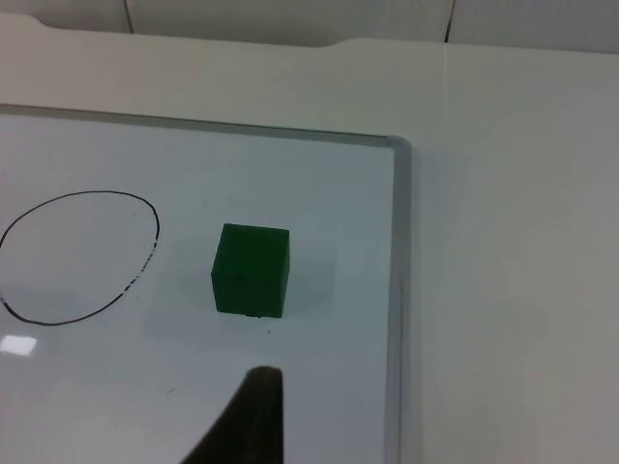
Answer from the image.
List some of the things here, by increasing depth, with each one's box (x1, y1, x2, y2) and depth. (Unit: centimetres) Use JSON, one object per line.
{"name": "green cube", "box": [211, 223, 290, 318], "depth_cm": 41.0}
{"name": "whiteboard", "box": [0, 114, 400, 464], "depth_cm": 41.0}

